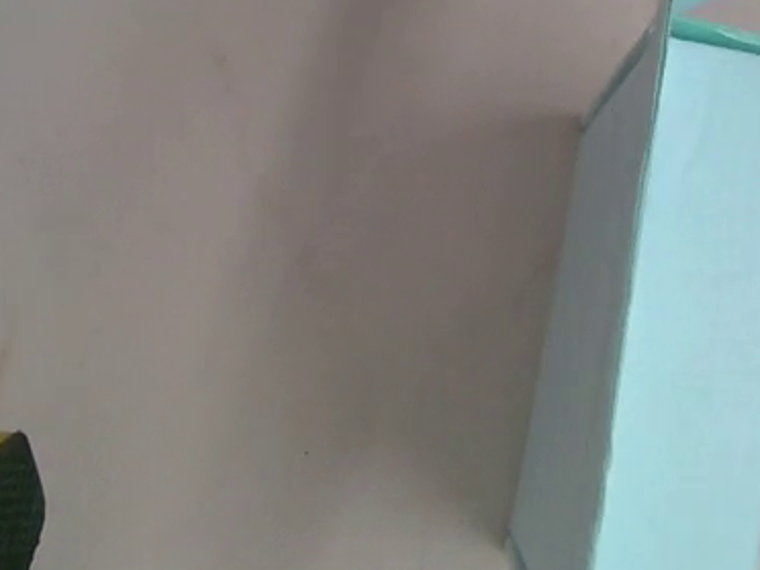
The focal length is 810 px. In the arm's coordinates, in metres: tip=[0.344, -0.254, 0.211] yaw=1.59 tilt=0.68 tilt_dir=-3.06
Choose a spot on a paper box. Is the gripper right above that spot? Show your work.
Paper box: pixel (644, 481)
Where the gripper would land: (456, 397)
Error right in the image ≈ 0.042 m
Error up in the image ≈ -0.013 m
Image right, in the arm's axes = (cos(yaw), sin(yaw)) = (cos(1.59), sin(1.59)) = (-0.019, 1.000)
Image up, in the arm's axes = (-sin(yaw), cos(yaw)) = (-1.000, -0.019)
Move = error right * image right + error up * image up = 0.042 * (-0.019, 1.000) + (-0.013) * (-1.000, -0.019) = (0.012, 0.042) m
Target = tip + move = (0.344, -0.254) + (0.012, 0.042) = (0.356, -0.212) m
Length of the move = sqrt(0.012^2 + 0.042^2) = 0.044 m
Lined up (within 0.02 m)? 0.044 >= 0.02, so no
